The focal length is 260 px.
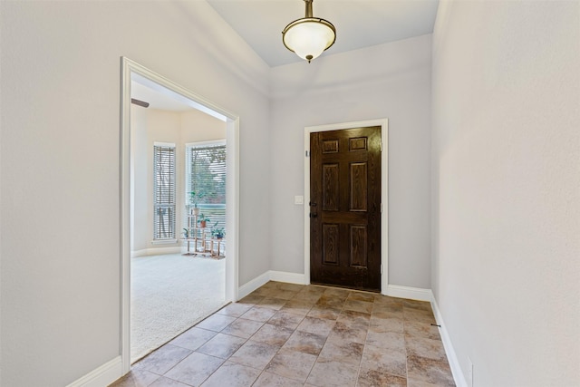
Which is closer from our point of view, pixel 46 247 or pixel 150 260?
pixel 46 247

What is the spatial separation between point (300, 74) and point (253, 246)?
2519mm

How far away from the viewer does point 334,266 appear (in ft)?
11.7

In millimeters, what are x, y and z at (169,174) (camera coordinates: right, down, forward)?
(-2666, -423, 5773)

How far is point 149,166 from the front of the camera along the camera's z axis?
18.2 ft

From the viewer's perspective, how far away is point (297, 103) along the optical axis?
148 inches

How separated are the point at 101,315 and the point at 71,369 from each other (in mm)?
296

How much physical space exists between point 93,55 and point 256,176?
2153 mm

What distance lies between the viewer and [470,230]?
1.51 m

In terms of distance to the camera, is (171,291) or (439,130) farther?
(171,291)

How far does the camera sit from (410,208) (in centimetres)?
320

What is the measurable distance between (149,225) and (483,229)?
5787 mm

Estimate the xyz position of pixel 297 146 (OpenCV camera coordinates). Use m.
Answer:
(0.11, -0.68, 3.76)

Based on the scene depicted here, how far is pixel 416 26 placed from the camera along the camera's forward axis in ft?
9.78

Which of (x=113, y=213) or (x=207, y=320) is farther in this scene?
(x=207, y=320)

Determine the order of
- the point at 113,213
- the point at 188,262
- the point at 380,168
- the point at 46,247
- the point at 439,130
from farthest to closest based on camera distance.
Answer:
the point at 188,262, the point at 380,168, the point at 439,130, the point at 113,213, the point at 46,247

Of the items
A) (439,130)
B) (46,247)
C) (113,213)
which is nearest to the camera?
(46,247)

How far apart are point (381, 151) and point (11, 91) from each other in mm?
3249

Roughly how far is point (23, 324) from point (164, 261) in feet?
12.5

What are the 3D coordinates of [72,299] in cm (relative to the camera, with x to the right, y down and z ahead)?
(-130, 63, 155)

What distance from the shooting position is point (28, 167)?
4.48 feet

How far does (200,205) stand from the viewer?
18.8ft

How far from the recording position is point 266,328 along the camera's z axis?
2.48 metres
